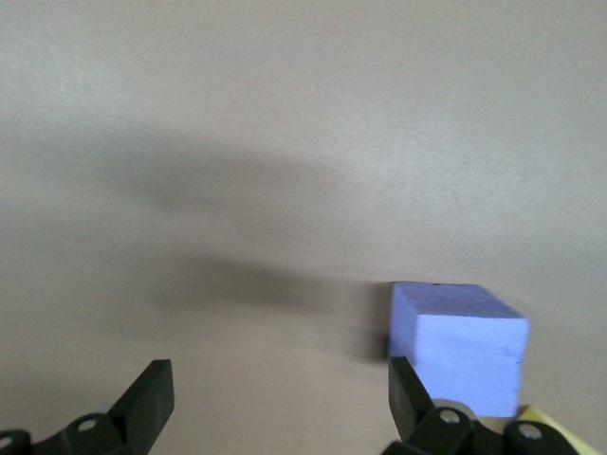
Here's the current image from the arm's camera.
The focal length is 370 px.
<question>which way to nudge the arm for the purple block, left or right</question>
<answer>right</answer>
<question>Along the gripper's pointing direction, how far is the fingertip plane from the purple block? Use meters. Round it.</question>
<answer>0.03 metres</answer>
